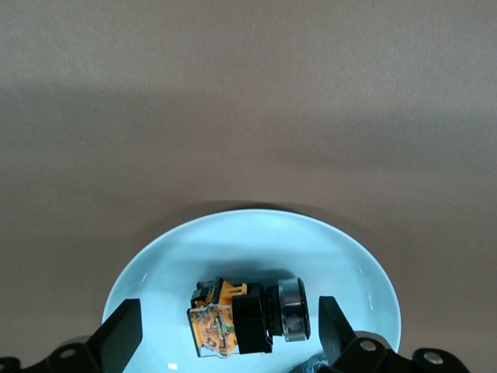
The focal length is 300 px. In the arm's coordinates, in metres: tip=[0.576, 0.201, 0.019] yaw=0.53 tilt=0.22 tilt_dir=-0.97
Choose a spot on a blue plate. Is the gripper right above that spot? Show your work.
Blue plate: at (241, 245)
Going straight down, the gripper lands at: (232, 298)
Error right in the picture ≈ 0.005 m
Error up in the picture ≈ 0.020 m
Picture right, in the arm's axes = (cos(yaw), sin(yaw)) = (cos(0.53), sin(0.53)) = (0.863, 0.506)
Picture up, in the arm's axes = (-sin(yaw), cos(yaw)) = (-0.506, 0.863)
Move = error right * picture right + error up * picture up = 0.005 * (0.863, 0.506) + 0.020 * (-0.506, 0.863) = (-0.006, 0.020) m
Target = tip + move = (0.576, 0.201) + (-0.006, 0.020) = (0.570, 0.221) m
Length of the move = sqrt((-0.006)^2 + 0.020^2) = 0.021 m
Lined up (within 0.02 m)? 0.021 >= 0.02, so no
